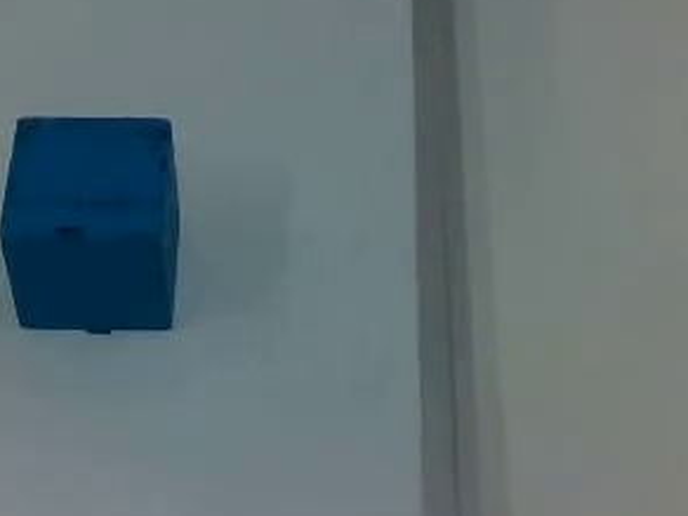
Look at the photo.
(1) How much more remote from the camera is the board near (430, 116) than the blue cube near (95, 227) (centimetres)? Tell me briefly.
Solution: 10.9 cm farther.
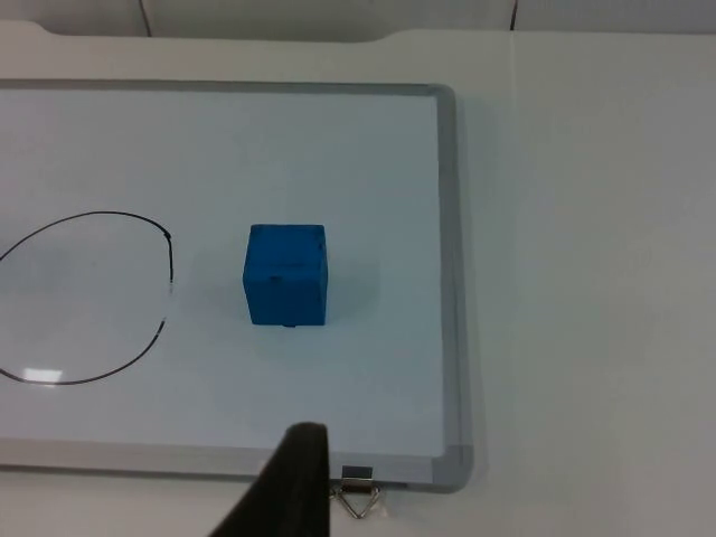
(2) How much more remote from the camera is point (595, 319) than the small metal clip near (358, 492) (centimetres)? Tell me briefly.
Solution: 7.4 cm farther.
